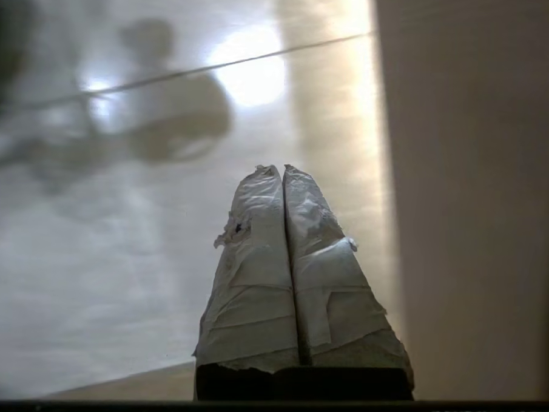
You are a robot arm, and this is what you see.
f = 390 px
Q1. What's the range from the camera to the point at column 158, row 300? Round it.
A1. 0.75 m

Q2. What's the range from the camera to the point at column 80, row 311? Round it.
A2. 0.74 m

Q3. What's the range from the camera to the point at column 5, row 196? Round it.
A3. 0.64 m

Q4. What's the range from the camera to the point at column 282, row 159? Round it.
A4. 0.68 m

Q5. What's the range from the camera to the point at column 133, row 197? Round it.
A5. 0.67 m

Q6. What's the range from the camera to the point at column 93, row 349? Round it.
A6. 0.78 m

